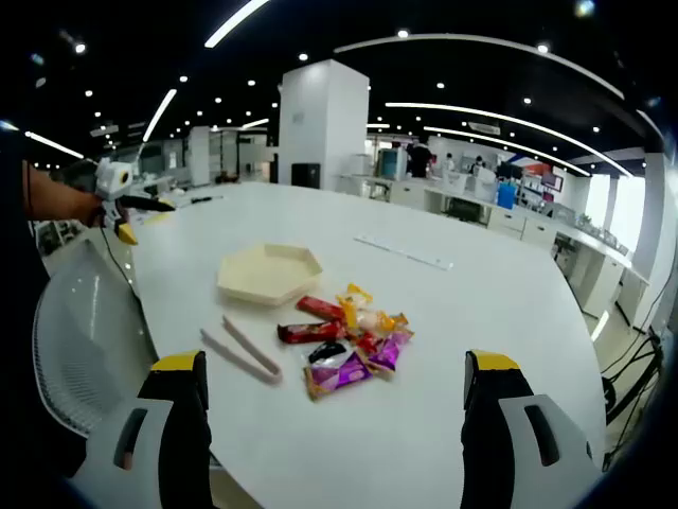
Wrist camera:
The distance between the lens and the hexagonal tray near [269, 273] is 0.456 m.
The white table near [477, 308] and the surface at [424, 355] differ in depth, and the closer of them is the surface at [424, 355].
In camera coordinates, the surface at [230, 358] has a depth of 0.255 m.
The camera sees the surface at [200, 123] at a depth of 4.676 m.
The 3D distance between the white table near [477, 308] and the hexagonal tray near [269, 273] comes to 0.432 m.
From where the picture was taken, the surface at [398, 143] is about 5.045 m away.
Measured from the camera, the surface at [229, 334] is 0.295 m away.
Between the surface at [153, 165] and the surface at [152, 286], the lens is nearest to the surface at [152, 286].
